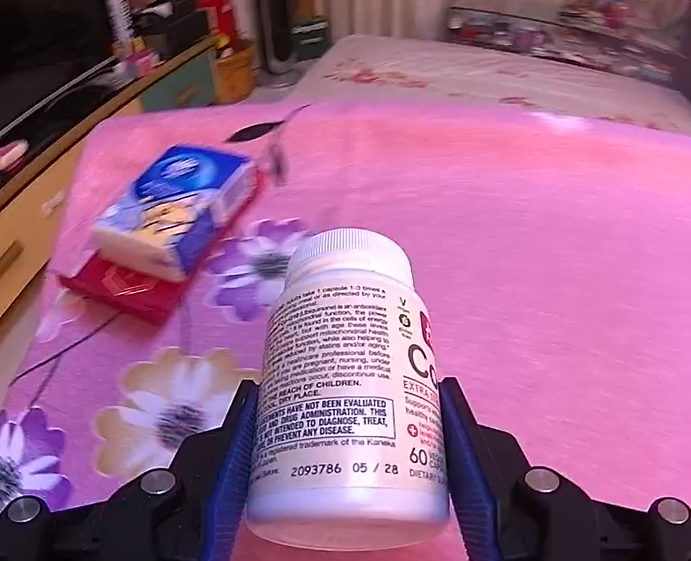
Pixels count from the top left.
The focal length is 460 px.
Depth to the soft blue tissue pack @ (173,210), please. Round it.
19 cm
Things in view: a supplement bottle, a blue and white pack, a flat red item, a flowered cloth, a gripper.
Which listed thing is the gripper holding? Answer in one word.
Bottle
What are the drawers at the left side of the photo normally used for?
They are normally used for storing household things.
Would you say the flat red booklet @ (122,290) lies more than 9.7 cm from where the camera is? Yes or no?
Yes
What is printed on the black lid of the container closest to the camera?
The lid is white, not black, and no printing can be seen on it.
Distance, the flat red booklet @ (122,290) to the spot at (387,202)? Round it.
13 cm
Under 200 cm from the camera, the spot at (10,99)? Yes or no?
Yes
